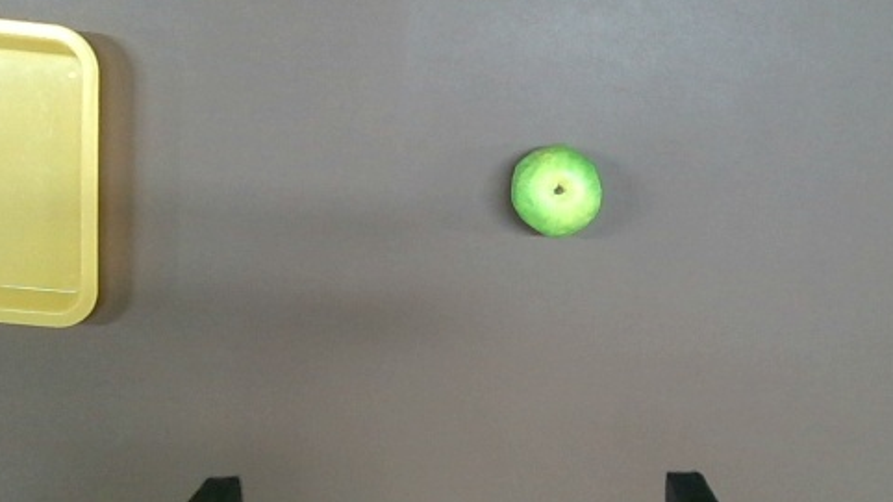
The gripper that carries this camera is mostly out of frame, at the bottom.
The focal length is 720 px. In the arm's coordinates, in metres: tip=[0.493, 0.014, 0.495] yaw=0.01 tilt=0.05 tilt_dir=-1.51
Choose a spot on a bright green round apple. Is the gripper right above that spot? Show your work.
Bright green round apple: at (554, 182)
Going straight down, the gripper lands at: (483, 203)
Gap right in the picture: about 0.059 m
Gap up in the picture: about 0.024 m
Picture right, in the arm's axes = (cos(yaw), sin(yaw)) = (cos(0.01), sin(0.01)) = (1.000, 0.010)
Picture up, in the arm's axes = (-sin(yaw), cos(yaw)) = (-0.010, 1.000)
Move = gap right * picture right + gap up * picture up = 0.059 * (1.000, 0.010) + 0.024 * (-0.010, 1.000) = (0.059, 0.025) m
Goal = tip + move = (0.493, 0.014) + (0.059, 0.025) = (0.552, 0.039) m
Distance to move = sqrt(0.059^2 + 0.025^2) = 0.064 m
Lined up (within 0.02 m)? 0.064 >= 0.02, so no
